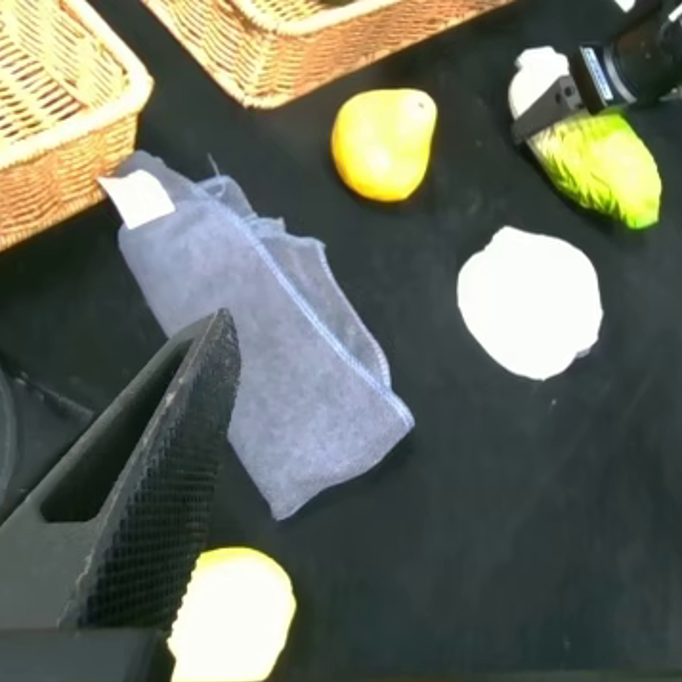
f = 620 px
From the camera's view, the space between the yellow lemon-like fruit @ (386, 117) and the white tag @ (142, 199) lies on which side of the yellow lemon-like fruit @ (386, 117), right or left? Left
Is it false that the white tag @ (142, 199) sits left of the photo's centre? No
